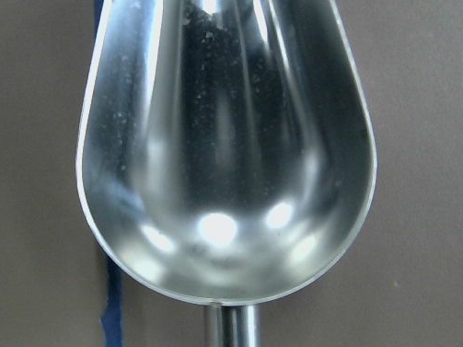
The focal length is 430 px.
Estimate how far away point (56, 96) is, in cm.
18.4
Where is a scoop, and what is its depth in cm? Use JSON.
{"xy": [225, 160], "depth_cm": 16.8}
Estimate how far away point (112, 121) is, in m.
0.159
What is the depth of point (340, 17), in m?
0.171
